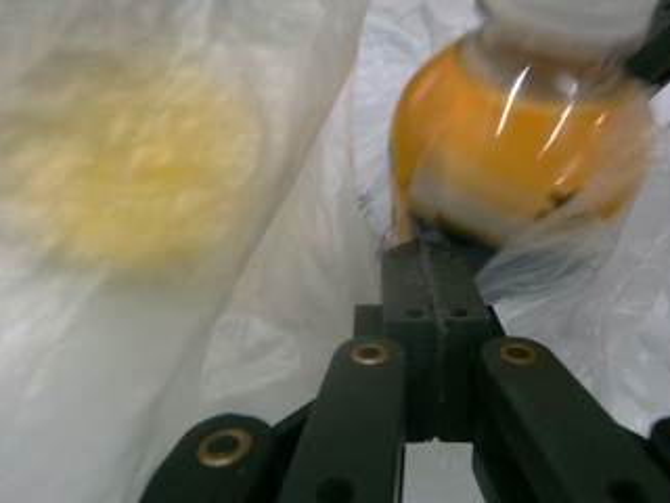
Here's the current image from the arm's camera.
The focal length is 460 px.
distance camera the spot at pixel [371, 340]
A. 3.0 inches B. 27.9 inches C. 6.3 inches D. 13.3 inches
A
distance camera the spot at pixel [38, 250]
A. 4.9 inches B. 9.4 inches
B
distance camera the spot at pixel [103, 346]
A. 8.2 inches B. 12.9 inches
A
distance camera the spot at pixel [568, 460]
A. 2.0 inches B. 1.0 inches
A
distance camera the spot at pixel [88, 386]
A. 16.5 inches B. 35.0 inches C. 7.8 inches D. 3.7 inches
C
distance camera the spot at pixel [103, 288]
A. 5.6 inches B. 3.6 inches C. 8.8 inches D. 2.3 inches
C
